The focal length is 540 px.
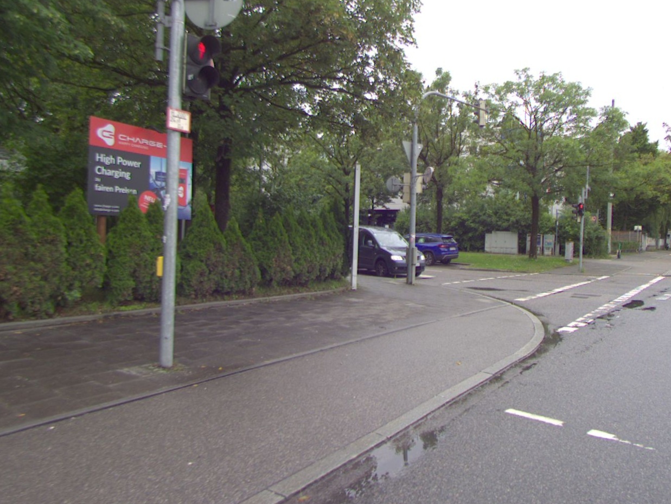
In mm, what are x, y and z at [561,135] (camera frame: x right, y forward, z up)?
(10582, 24463, 5233)

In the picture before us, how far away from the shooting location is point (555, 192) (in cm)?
2811

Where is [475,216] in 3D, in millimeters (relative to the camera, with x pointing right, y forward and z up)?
(11086, 41771, 2661)

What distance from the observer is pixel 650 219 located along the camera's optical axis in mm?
65952

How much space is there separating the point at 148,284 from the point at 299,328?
7.89 ft

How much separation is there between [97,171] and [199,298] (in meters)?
2.37

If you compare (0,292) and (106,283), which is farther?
(106,283)

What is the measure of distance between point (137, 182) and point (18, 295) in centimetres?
289

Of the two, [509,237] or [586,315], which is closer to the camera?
[586,315]

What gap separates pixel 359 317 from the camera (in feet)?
28.0

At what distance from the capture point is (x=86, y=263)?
7215 millimetres

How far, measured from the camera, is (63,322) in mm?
6894

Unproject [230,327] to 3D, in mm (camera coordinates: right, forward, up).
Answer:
(-1367, 7250, -961)

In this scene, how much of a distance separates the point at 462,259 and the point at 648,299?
1662 centimetres

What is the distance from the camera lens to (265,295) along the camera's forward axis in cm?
988

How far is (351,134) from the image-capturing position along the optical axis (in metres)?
13.1

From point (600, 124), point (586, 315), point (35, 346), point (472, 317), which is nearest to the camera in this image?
point (35, 346)

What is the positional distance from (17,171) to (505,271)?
61.6ft

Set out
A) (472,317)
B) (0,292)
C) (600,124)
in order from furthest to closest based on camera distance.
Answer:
(600,124) > (472,317) > (0,292)

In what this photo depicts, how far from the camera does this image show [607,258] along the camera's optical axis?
34.1 m

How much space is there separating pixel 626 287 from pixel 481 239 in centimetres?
2584

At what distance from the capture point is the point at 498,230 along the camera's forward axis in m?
40.8

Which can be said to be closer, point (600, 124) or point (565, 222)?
point (600, 124)
